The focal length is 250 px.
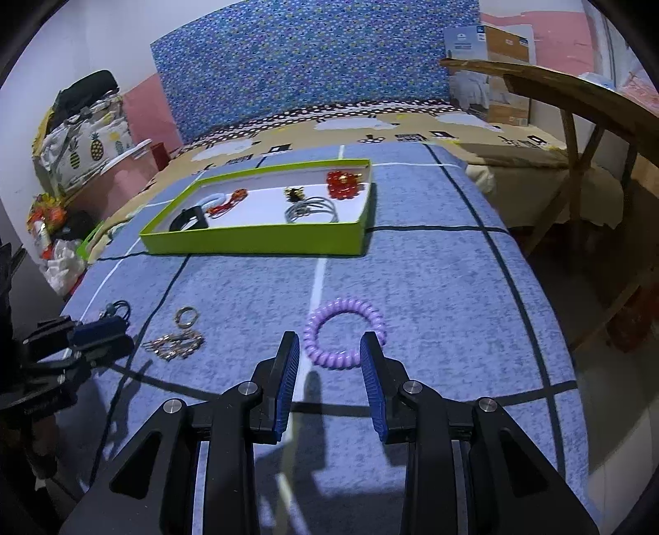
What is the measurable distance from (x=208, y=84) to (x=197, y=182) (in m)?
1.278

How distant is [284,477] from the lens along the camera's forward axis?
10.0 centimetres

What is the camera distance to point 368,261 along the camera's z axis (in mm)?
206

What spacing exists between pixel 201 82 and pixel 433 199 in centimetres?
156.0

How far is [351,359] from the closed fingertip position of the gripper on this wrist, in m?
0.024

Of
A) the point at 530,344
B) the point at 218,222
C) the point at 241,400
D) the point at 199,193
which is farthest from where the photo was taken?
the point at 199,193

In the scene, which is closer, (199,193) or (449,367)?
(449,367)

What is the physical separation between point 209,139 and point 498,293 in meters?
1.466

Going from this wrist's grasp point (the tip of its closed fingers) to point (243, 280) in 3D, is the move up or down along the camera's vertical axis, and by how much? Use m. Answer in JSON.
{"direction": "up", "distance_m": 0.032}

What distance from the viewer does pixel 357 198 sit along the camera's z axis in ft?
0.924

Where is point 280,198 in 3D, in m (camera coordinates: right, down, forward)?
(-0.061, -0.100, 0.312)

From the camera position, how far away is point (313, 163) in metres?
0.311

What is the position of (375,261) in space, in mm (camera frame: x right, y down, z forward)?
(39, -12, 204)

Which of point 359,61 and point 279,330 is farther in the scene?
point 359,61

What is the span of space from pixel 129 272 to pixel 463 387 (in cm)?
37.2

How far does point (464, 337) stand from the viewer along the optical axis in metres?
0.143

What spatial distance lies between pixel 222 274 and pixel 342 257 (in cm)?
11.1

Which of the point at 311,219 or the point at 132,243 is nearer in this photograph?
the point at 311,219

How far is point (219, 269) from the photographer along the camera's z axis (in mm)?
229

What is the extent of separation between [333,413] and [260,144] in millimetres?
959

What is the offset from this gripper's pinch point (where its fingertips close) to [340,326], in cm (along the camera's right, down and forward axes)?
(0.7, -0.3, 3.8)

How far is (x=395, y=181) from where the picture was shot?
11.87 inches

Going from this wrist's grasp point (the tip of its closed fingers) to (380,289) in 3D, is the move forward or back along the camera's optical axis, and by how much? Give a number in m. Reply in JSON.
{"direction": "forward", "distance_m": 0.054}

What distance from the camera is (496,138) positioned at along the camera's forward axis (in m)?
0.661

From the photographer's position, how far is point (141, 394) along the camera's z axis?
13.9cm

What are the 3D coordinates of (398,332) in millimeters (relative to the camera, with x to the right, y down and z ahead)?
(45, 36, 155)

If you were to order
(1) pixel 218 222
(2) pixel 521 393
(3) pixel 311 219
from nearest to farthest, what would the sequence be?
(2) pixel 521 393 < (3) pixel 311 219 < (1) pixel 218 222
